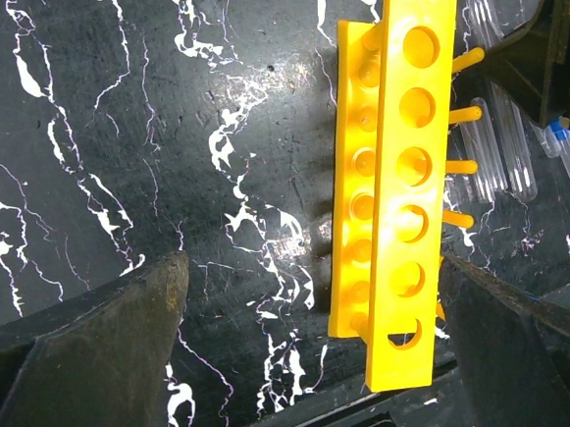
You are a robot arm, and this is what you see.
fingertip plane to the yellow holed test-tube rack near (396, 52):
0.123 m
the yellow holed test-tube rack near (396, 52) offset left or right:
0.044 m to the right
